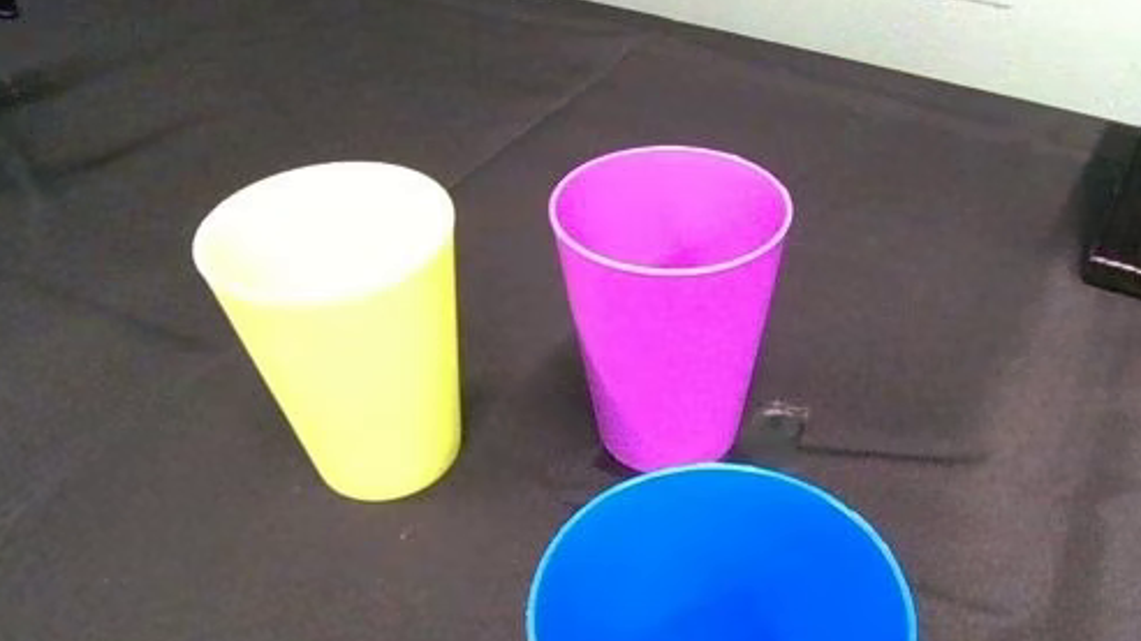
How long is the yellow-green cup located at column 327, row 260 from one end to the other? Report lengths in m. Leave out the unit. 0.092
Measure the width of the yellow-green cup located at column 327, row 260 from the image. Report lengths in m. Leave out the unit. 0.053
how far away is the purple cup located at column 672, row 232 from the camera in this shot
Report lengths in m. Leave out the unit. 0.278
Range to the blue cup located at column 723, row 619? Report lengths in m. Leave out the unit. 0.186
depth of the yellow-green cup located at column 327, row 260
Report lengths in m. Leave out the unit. 0.261
